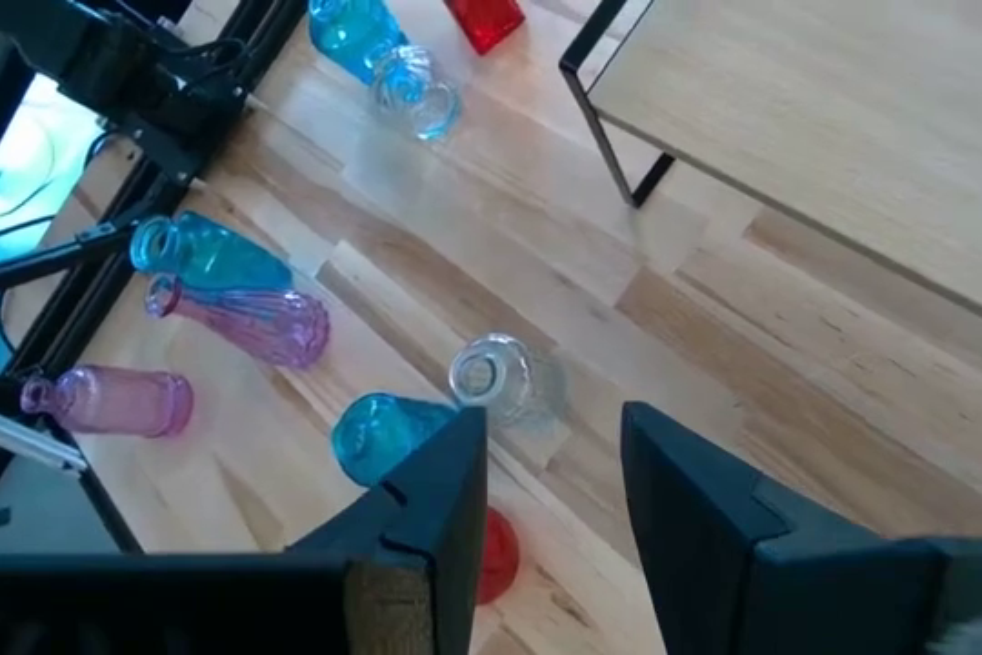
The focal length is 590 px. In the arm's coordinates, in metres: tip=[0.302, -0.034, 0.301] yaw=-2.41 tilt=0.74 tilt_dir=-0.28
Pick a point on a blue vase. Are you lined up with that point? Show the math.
Blue vase: at (388, 424)
Spot straight below the gripper: (726, 460)
Offset right in the picture: about -0.195 m
Offset up in the picture: about 0.023 m
Picture right, in the arm's axes = (cos(yaw), sin(yaw)) = (cos(-2.41), sin(-2.41)) = (-0.744, -0.668)
Picture up, in the arm's axes = (-sin(yaw), cos(yaw)) = (0.668, -0.744)
Move = offset right * picture right + offset up * picture up = -0.195 * (-0.744, -0.668) + 0.023 * (0.668, -0.744) = (0.160, 0.113) m
New position = tip + move = (0.302, -0.034) + (0.160, 0.113) = (0.462, 0.079) m
Distance to move = sqrt(0.160^2 + 0.113^2) = 0.196 m
Lined up (within 0.02 m)? 0.196 >= 0.02, so no
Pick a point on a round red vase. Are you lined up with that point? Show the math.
Round red vase: at (501, 544)
Spot straight below the gripper: (726, 460)
Offset right in the picture: about -0.150 m
Offset up in the picture: about -0.056 m
Picture right, in the arm's axes = (cos(yaw), sin(yaw)) = (cos(-2.41), sin(-2.41)) = (-0.744, -0.668)
Picture up, in the arm's axes = (-sin(yaw), cos(yaw)) = (0.668, -0.744)
Move = offset right * picture right + offset up * picture up = -0.150 * (-0.744, -0.668) + (-0.056) * (0.668, -0.744) = (0.074, 0.142) m
New position = tip + move = (0.302, -0.034) + (0.074, 0.142) = (0.376, 0.108) m
Distance to move = sqrt(0.074^2 + 0.142^2) = 0.160 m
Lined up (within 0.02 m)? 0.160 >= 0.02, so no
